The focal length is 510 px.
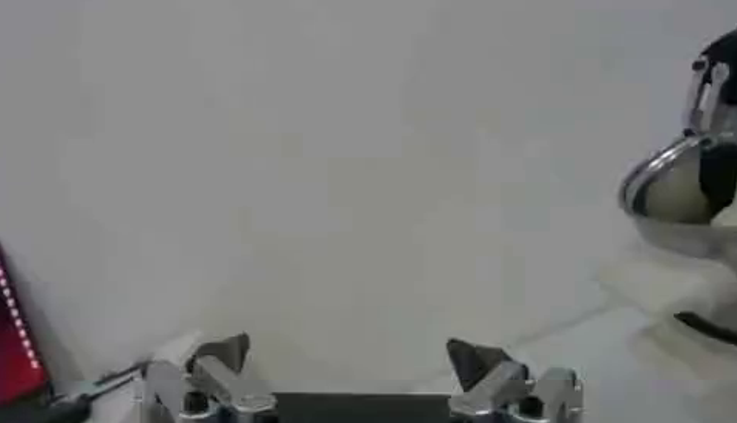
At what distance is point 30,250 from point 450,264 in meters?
0.610

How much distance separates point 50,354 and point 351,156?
554 millimetres

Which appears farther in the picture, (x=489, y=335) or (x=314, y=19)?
(x=489, y=335)

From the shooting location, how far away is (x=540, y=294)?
682mm

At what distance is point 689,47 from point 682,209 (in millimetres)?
278

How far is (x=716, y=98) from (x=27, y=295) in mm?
850

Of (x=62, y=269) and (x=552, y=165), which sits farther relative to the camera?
(x=62, y=269)

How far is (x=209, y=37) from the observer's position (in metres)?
0.644

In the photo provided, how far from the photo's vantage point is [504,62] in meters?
0.628

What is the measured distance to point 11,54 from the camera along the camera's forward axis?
0.666 metres

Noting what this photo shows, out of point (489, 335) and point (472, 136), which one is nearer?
point (472, 136)

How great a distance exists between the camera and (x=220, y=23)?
640 millimetres

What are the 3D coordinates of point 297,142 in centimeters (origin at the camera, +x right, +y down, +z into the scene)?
(-9.4, -9.0, 66.2)

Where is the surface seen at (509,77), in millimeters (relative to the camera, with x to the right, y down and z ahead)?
(167, -160, 631)

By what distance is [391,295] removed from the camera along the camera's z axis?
2.284 feet

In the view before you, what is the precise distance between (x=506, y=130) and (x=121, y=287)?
57.5cm

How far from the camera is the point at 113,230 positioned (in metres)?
0.701

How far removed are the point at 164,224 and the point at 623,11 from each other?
63.2cm

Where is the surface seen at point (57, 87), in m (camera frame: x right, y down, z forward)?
(-0.430, -0.173, 0.670)

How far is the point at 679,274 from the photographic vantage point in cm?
29.8

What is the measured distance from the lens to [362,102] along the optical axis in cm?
64.8
